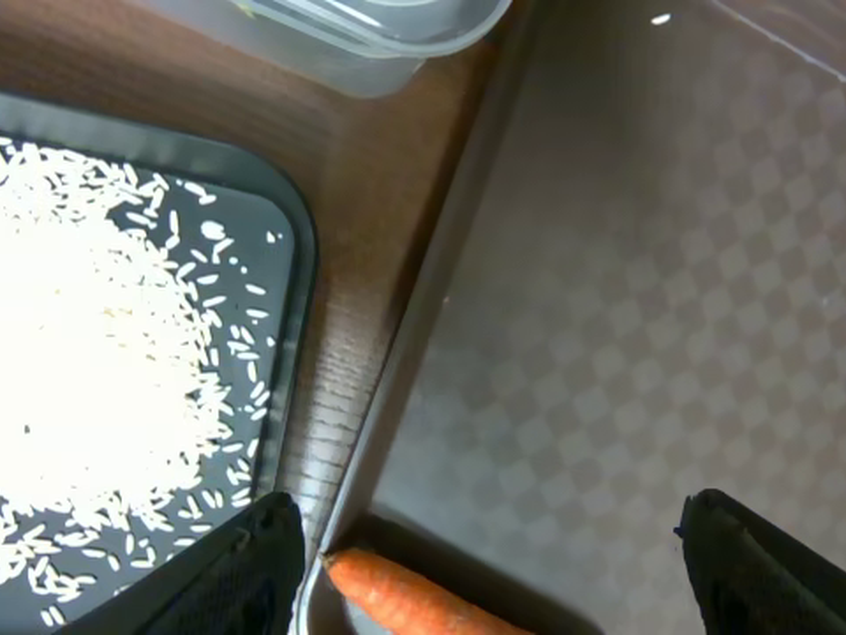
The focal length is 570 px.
the carrot near (x=411, y=607) distance along gripper axis ... 5.5 cm.
the carrot near (x=411, y=607) side relative to gripper (left/right) ... Left.
